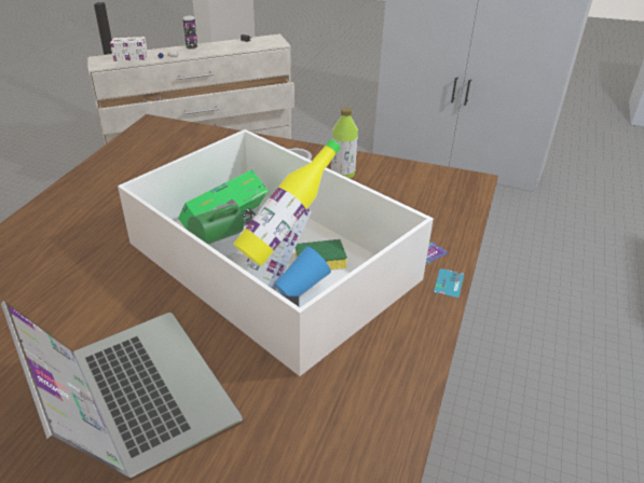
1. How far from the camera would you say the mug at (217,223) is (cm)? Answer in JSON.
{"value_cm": 126}
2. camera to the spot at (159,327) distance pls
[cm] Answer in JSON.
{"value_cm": 122}
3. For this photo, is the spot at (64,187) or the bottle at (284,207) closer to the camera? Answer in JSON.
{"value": "bottle at (284,207)"}
